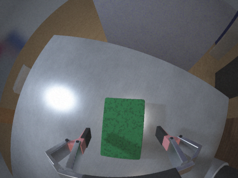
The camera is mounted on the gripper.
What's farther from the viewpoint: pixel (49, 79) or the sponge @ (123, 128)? pixel (49, 79)
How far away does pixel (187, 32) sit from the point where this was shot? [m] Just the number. 0.352
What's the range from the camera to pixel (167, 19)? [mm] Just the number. 355
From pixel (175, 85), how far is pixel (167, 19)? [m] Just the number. 0.397
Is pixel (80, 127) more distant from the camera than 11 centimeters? yes
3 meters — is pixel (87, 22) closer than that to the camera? yes
